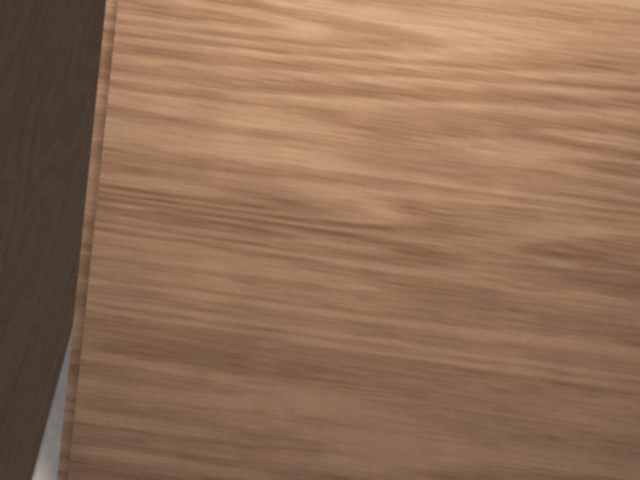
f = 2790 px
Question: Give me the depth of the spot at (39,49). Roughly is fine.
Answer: That's 13 ft.

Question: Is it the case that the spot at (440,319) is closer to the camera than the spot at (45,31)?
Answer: yes

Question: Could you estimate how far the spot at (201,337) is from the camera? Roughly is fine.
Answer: About 6 ft from the camera.

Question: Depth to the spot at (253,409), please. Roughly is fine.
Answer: The depth is 6 ft.

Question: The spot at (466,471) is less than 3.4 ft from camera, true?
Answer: no

